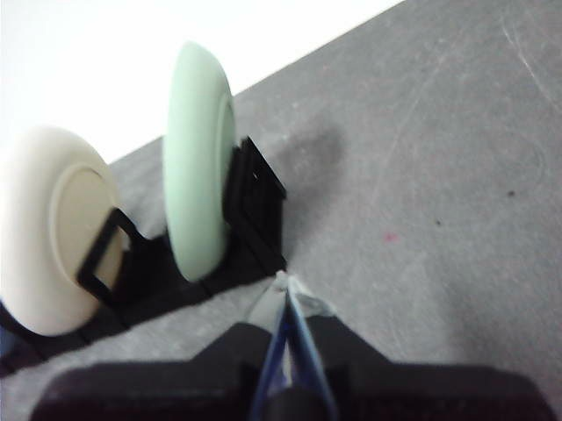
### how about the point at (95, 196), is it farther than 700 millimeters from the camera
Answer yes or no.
no

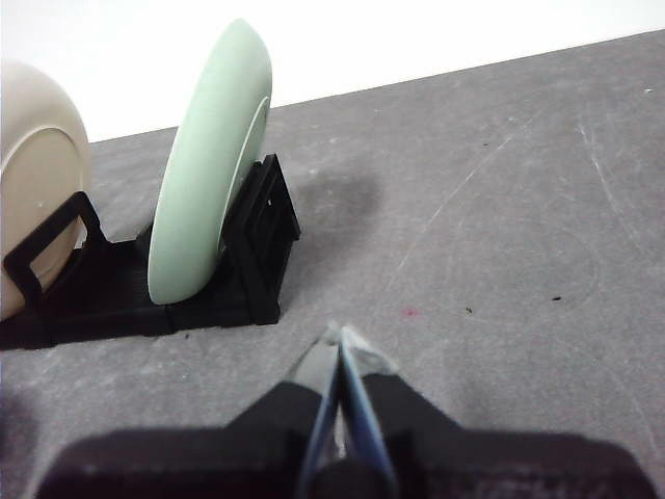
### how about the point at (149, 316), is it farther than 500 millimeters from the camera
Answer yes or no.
no

